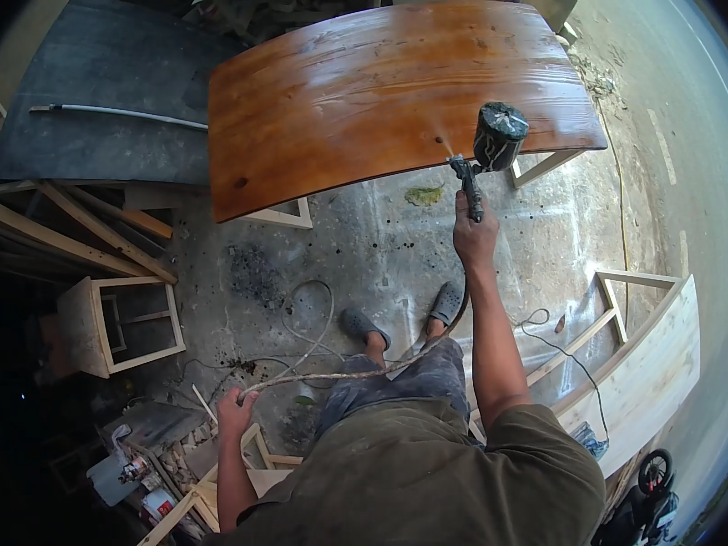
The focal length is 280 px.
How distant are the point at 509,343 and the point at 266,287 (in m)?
1.303

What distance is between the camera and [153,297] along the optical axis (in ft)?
5.585

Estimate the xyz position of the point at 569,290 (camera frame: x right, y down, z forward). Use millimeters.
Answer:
(1127, 96, 1233)

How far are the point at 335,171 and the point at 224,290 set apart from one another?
1.184 metres

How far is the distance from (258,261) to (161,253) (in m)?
0.864

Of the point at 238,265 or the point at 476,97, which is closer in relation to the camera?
the point at 476,97

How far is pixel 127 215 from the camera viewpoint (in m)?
1.181

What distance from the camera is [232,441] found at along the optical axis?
46.3 centimetres

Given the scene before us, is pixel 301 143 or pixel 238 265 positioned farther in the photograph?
pixel 238 265

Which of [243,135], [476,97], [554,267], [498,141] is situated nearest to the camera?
[498,141]

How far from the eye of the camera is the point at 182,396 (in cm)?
180.1

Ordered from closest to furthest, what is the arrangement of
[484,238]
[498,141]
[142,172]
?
[498,141], [484,238], [142,172]

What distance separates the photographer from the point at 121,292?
1.774 meters

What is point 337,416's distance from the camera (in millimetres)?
574

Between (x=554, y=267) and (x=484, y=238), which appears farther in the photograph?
(x=554, y=267)

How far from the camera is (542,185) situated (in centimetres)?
120.0

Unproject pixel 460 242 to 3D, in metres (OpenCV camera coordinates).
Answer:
(0.160, -0.050, 0.446)

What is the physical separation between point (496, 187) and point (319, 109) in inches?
38.88

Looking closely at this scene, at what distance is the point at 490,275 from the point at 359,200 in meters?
1.028

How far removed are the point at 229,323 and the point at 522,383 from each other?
1.536m

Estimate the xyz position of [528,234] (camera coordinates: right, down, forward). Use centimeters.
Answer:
(84.1, -19.4, 124.3)

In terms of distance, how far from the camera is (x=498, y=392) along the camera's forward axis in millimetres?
386

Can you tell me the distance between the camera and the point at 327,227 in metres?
1.398
